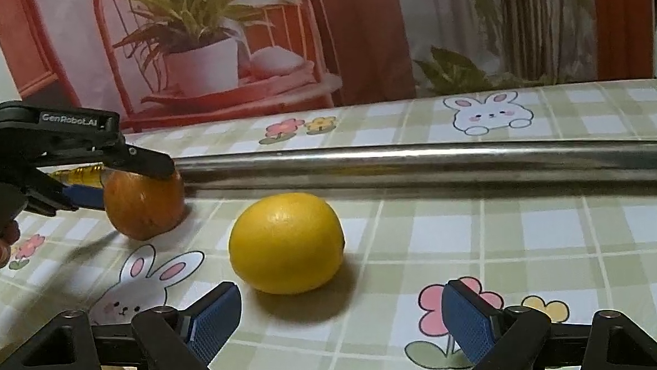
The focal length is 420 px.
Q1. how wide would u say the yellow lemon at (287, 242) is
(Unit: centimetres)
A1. 6.2 cm

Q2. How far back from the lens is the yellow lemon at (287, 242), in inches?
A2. 7.8 in

